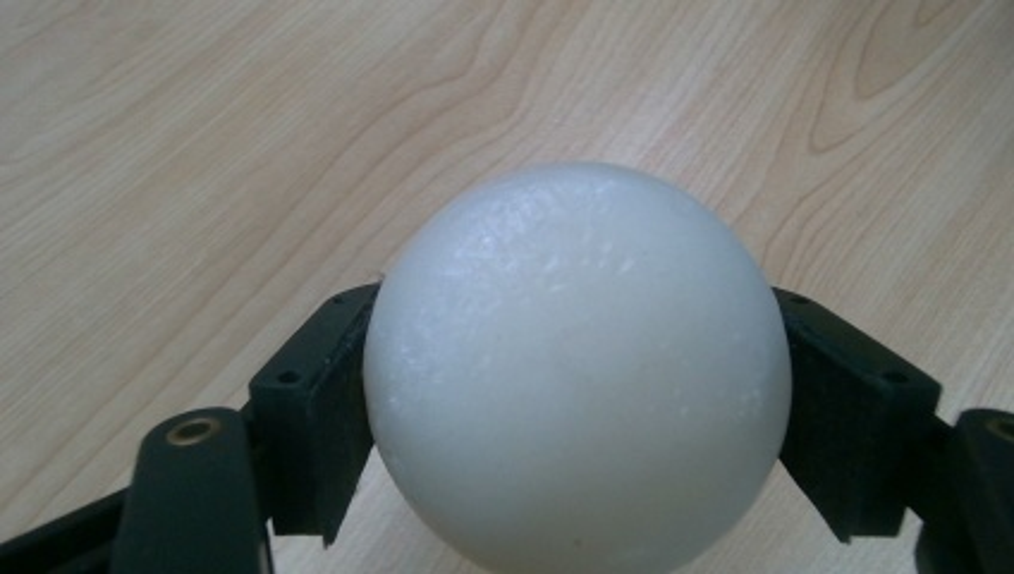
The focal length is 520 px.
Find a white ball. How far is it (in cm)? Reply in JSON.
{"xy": [579, 388], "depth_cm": 6.8}
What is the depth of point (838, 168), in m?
0.175
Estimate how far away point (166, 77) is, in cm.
19.9
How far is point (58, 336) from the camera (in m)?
0.175
